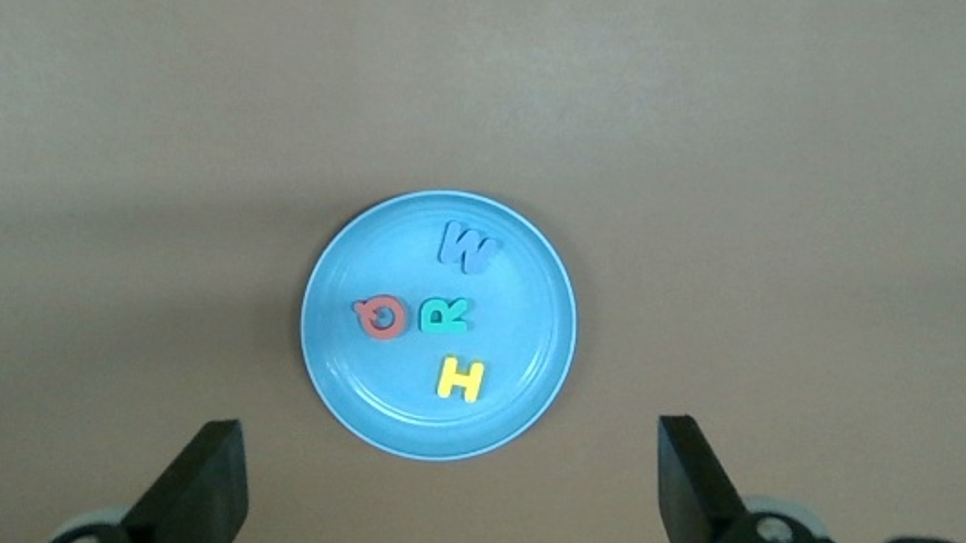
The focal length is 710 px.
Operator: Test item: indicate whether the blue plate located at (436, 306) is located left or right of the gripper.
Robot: Left
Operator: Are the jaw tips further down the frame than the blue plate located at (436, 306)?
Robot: Yes
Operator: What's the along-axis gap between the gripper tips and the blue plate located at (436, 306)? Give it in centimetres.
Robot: About 34.3 cm
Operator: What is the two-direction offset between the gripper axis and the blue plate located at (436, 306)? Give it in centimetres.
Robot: Left 3.2 cm, down 7.8 cm
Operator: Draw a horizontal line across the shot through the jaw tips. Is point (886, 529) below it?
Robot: Yes
